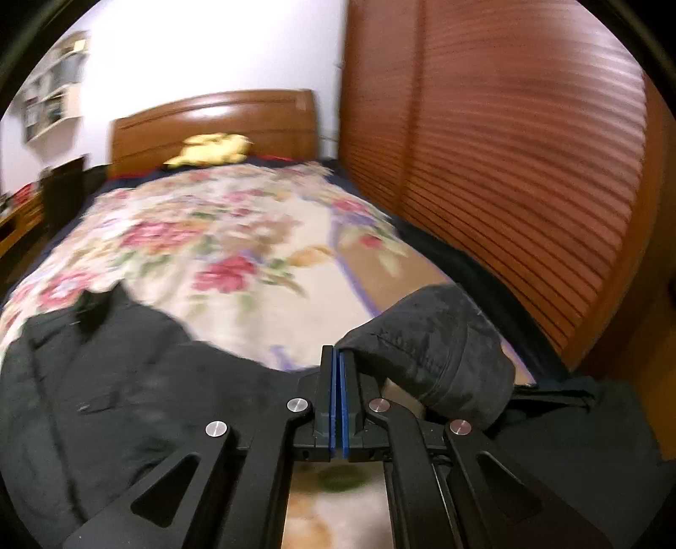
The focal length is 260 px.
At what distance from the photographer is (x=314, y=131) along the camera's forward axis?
4.607ft

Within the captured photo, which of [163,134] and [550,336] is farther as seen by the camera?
[163,134]

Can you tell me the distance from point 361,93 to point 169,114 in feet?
3.720

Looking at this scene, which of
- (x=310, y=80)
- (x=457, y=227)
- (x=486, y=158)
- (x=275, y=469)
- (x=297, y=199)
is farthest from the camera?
(x=310, y=80)

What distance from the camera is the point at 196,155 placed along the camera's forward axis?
1.103 metres

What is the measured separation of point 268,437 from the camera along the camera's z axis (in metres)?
0.063

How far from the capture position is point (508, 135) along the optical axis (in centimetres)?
34.9

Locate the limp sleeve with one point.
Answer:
(440,351)

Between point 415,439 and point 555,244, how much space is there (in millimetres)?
423

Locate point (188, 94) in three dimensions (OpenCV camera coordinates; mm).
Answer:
(-912, -1174, 1074)

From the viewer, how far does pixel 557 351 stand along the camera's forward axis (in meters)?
0.316

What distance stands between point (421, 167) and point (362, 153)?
470 millimetres

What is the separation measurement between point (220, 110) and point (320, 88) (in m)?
0.626

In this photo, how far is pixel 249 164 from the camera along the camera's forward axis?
118.1 centimetres

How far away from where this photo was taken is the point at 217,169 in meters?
1.123

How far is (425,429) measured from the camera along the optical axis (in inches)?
2.75

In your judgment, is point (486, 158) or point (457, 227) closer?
point (486, 158)

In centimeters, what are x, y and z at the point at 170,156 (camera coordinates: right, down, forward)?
(-98.6, -77.3, 117.3)
